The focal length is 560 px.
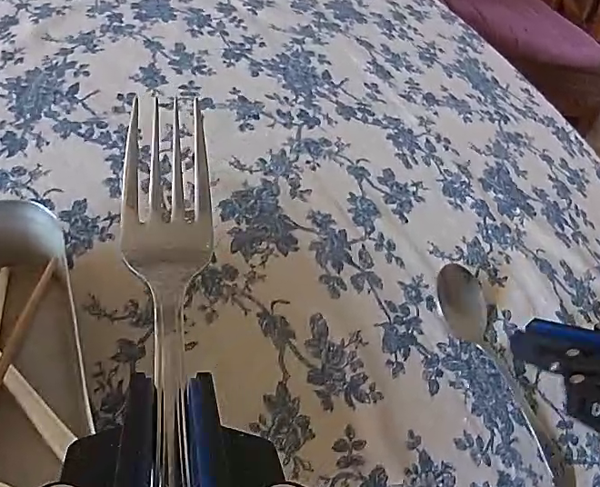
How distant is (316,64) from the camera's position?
51.9 cm

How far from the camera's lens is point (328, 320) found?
32.1 cm

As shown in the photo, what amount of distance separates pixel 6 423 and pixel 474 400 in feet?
0.838

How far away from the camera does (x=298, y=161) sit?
0.411m

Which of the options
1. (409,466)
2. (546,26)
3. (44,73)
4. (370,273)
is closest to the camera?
(409,466)

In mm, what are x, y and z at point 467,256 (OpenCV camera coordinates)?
(122, 9, 391)

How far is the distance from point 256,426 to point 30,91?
31.5 centimetres

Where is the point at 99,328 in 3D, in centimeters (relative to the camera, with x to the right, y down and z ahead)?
(-10.5, 4.5, 27.9)

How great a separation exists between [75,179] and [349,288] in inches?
7.51

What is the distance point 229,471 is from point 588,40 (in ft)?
4.507

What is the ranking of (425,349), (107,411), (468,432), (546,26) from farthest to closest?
(546,26)
(425,349)
(468,432)
(107,411)

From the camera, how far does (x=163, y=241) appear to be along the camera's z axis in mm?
152

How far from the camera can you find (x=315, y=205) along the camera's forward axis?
15.13 inches

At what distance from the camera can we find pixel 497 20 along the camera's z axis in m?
1.018

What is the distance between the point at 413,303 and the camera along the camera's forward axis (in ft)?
1.142

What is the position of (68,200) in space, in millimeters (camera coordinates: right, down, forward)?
(-145, -28, 331)

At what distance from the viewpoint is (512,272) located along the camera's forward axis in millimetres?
392

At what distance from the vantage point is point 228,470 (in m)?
0.088

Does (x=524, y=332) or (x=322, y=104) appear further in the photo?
(x=322, y=104)

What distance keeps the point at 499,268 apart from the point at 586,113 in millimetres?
1107

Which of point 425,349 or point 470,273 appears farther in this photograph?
point 470,273

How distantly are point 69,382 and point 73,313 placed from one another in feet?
0.124

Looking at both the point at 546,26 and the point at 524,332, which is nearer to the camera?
the point at 524,332
